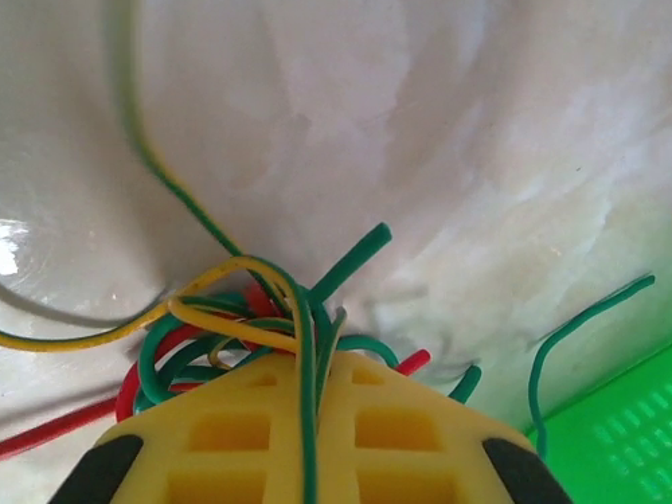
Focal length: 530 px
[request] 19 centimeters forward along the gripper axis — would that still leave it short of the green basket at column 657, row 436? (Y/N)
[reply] N
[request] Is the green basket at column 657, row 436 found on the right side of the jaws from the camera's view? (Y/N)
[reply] Y
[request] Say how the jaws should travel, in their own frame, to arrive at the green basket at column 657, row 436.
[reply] right 14.6 centimeters, down 12.0 centimeters and forward 8.4 centimeters
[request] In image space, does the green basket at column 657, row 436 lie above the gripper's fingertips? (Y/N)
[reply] N
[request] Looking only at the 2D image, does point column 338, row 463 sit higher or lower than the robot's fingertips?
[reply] lower
